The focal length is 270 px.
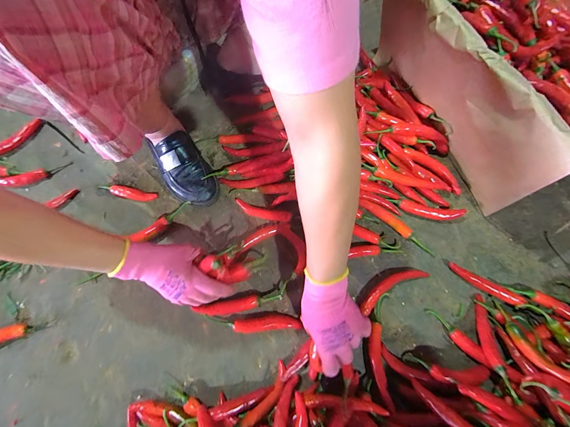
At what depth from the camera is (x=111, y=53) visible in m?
0.228

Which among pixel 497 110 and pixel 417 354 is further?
pixel 417 354

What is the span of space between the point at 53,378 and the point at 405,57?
895mm

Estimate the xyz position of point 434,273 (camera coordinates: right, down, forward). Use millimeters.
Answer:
(282, 113, 504)

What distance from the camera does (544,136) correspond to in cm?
36.6

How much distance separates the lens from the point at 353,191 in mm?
289

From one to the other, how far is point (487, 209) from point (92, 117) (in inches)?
25.07

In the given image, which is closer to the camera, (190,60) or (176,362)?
(176,362)

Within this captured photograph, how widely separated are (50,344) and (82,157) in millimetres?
368

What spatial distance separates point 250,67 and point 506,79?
44.1 centimetres

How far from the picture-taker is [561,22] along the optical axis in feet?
1.387

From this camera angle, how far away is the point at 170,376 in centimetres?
45.5

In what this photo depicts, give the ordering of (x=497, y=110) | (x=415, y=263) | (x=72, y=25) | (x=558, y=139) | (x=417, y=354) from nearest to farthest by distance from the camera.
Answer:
(x=72, y=25)
(x=558, y=139)
(x=497, y=110)
(x=417, y=354)
(x=415, y=263)

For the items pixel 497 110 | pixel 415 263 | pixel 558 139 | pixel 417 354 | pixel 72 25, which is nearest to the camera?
pixel 72 25

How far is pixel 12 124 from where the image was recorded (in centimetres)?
60.6

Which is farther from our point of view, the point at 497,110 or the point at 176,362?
the point at 176,362

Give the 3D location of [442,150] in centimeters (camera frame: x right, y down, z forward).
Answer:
(33.9, -13.7, 57.7)

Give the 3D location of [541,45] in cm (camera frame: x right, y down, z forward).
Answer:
(40.4, -26.5, 42.1)

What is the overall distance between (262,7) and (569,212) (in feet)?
2.361

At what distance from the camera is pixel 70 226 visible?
338 mm

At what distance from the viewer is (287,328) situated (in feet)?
1.542

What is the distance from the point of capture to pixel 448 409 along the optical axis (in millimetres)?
386

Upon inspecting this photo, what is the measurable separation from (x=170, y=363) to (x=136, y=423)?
0.089m
